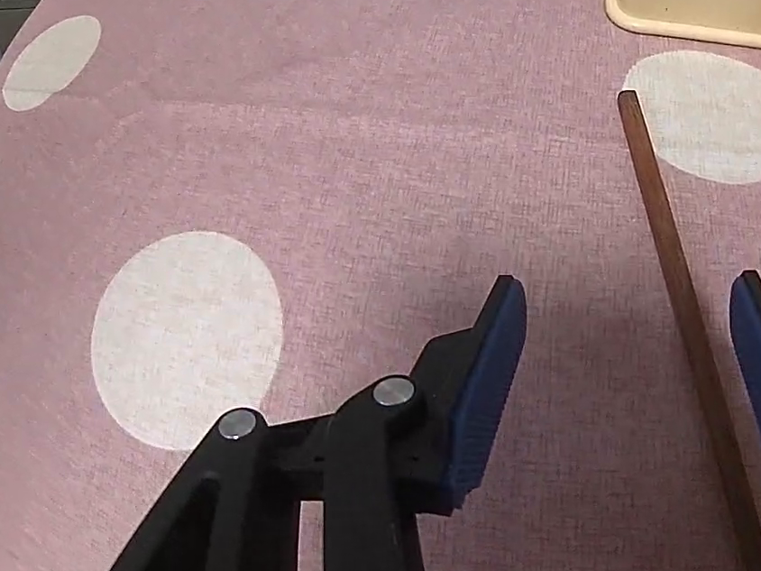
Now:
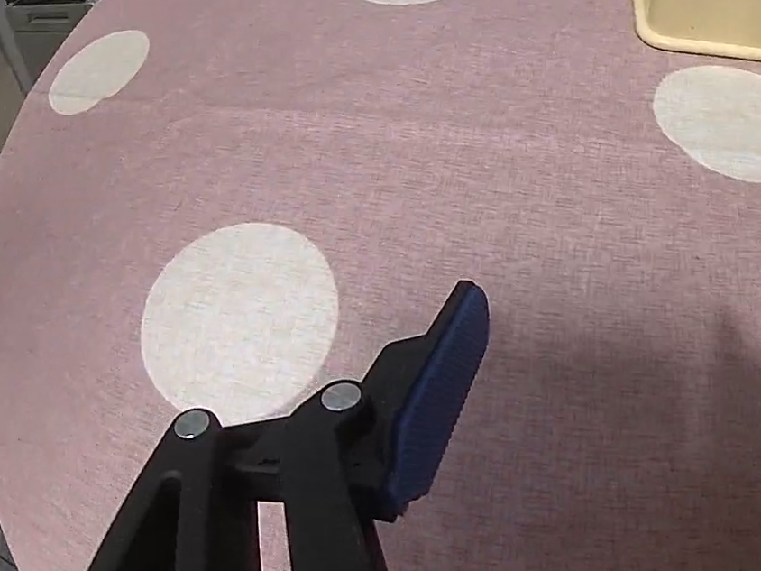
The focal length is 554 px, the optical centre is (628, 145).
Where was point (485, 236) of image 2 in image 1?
[435, 248]
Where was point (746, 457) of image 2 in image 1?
[710, 492]
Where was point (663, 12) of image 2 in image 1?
out of view
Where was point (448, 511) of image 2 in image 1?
hidden
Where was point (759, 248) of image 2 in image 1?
[731, 259]
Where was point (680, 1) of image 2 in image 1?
out of view
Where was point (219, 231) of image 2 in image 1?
[163, 241]
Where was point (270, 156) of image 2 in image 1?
[214, 156]
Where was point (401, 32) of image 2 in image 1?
[355, 14]
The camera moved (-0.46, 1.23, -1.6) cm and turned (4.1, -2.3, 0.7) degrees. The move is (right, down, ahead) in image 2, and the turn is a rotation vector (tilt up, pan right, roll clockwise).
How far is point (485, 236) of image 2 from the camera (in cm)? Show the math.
Same point in image 1: (435, 248)
Lens distortion: too large to triangulate
Depth ≈ 16.3 cm
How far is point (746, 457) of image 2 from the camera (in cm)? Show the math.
Same point in image 1: (710, 492)
Lens distortion: too large to triangulate
Depth ≈ 12.5 cm
